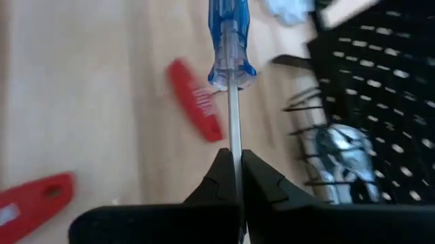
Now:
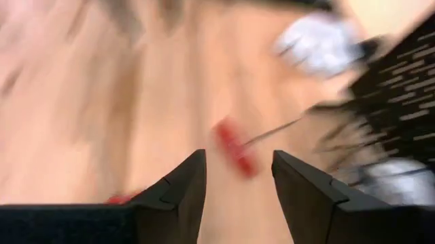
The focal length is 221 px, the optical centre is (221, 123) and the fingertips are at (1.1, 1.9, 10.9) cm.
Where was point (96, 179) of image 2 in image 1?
out of view
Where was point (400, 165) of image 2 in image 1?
[341, 130]
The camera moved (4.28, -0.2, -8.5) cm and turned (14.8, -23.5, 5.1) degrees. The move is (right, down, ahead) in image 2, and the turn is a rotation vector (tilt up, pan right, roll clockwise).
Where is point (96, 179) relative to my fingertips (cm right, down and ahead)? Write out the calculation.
In image 1: out of view, so can't triangulate
Depth: about 22.0 cm
Right of the camera: about -12.6 cm
Down from the camera: about 5.7 cm
Offset = (right, down, depth) - fingertips = (-12.6, 5.7, 22.0) - (1.1, 1.9, 10.9) = (-13.7, 3.8, 11.1) cm
Between the fingers? no
